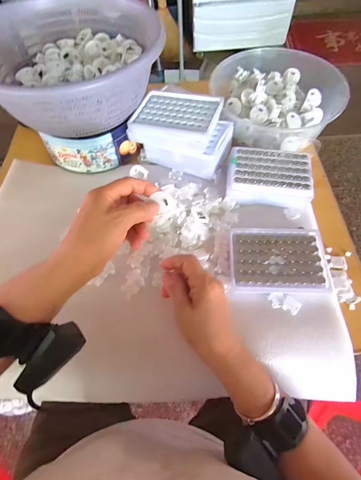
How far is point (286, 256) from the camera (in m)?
0.38
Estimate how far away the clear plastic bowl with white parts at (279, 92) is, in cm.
52.3
